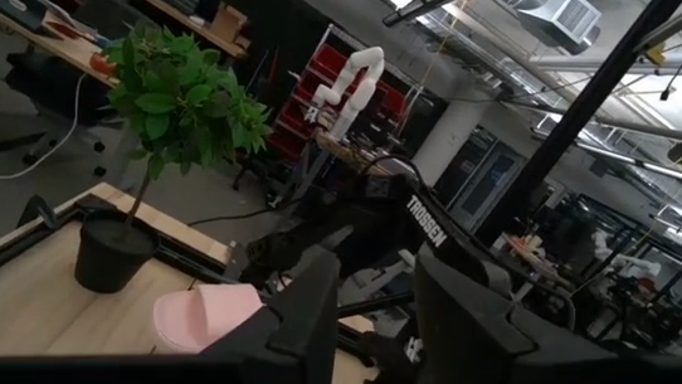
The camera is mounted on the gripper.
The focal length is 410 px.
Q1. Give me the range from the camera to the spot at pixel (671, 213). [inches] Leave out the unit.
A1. 211.2

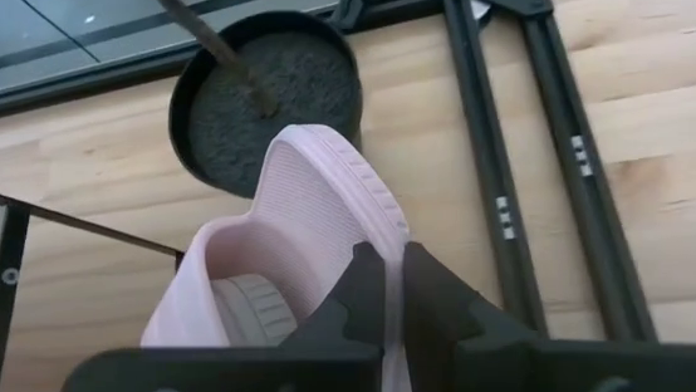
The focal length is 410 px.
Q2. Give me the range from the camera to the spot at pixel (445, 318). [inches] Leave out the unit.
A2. 2.7

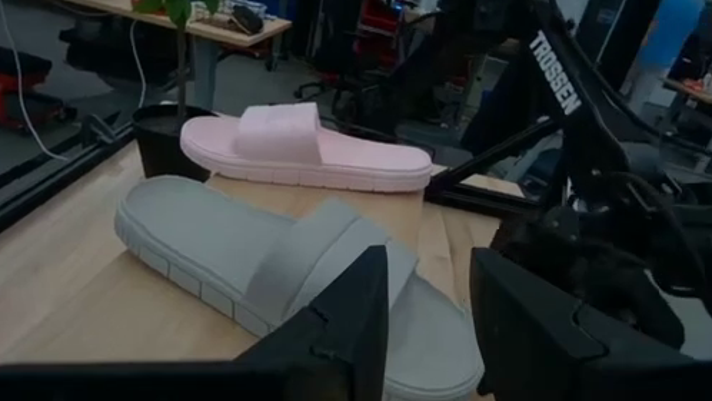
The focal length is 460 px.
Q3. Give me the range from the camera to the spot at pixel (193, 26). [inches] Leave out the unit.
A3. 80.1

